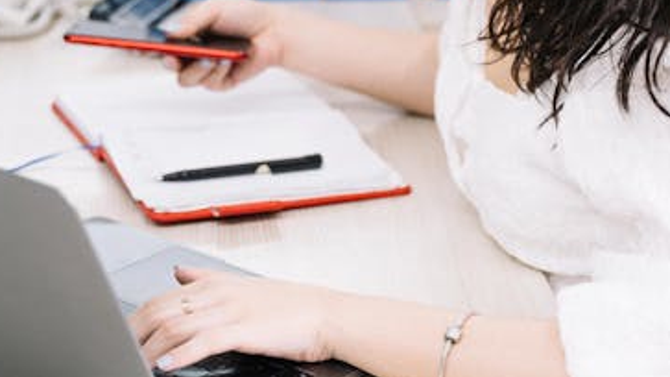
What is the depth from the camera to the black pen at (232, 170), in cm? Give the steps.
Opposite edges: (162, 181), (322, 161)
True size parallel to the image plane: about 13.6 cm
Size in pixels = sqrt((322 - 162)^2 + (181 - 161)^2) = 161 px
Focal length: about 1380 px
Distance from the camera = focal length * true size / size in pixels = 1380 * 13.6 / 161 = 116.6 cm
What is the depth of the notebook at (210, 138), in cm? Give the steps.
Opposite edges: (54, 100), (408, 192)
True size parallel to the image plane: about 32.2 cm
Size in pixels = sqrt((408 - 54)^2 + (192 - 100)^2) = 366 px
Distance from the camera = focal length * true size / size in pixels = 1380 * 32.2 / 366 = 121.4 cm
